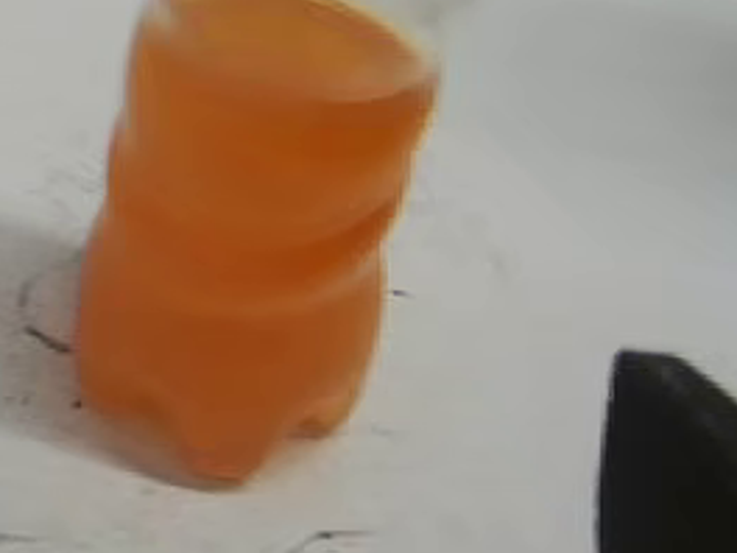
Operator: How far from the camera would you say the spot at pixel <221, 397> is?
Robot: The spot at pixel <221, 397> sits about 259 mm away.
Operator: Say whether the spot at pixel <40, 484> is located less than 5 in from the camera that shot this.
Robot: Nope
